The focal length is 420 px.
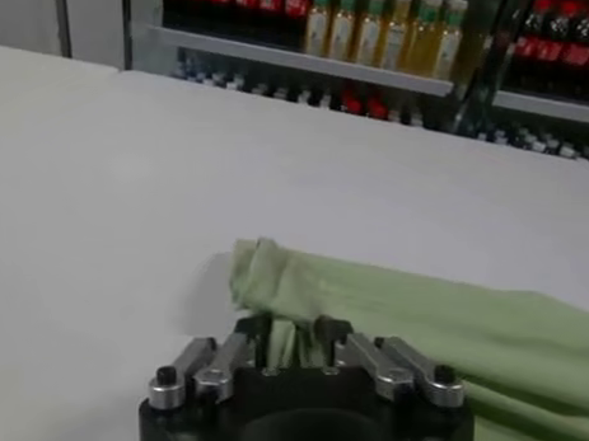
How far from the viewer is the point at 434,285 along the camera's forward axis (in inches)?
12.32

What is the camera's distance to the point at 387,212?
39.5cm

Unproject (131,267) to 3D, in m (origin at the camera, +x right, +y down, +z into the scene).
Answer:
(-0.113, 0.033, 0.283)

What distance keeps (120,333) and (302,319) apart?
0.113 m

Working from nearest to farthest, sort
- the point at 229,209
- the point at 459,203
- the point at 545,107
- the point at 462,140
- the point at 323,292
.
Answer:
the point at 323,292 → the point at 229,209 → the point at 459,203 → the point at 462,140 → the point at 545,107

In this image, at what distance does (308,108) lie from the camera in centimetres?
57.1

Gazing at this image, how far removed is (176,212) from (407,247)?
0.644 feet

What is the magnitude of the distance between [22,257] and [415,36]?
46.51 inches

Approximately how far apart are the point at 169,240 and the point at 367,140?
302mm

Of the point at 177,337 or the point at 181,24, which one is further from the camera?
the point at 181,24

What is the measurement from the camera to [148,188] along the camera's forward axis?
36.2 cm

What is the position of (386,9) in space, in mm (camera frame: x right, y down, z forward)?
(251, -582, 1167)

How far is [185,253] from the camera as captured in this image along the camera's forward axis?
30.4 cm

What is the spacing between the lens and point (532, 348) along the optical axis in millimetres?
284

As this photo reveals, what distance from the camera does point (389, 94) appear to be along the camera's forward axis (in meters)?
1.444

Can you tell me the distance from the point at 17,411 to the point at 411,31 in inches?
49.22

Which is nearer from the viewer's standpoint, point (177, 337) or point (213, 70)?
point (177, 337)

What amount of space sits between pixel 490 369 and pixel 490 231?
0.560ft

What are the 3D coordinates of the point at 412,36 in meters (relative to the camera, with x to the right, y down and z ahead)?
(0.328, -0.514, 1.184)

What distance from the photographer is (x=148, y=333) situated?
24.2 centimetres

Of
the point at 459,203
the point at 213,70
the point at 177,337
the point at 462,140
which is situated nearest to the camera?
the point at 177,337

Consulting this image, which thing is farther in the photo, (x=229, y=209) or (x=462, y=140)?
(x=462, y=140)

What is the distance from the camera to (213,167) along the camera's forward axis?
1.343 feet
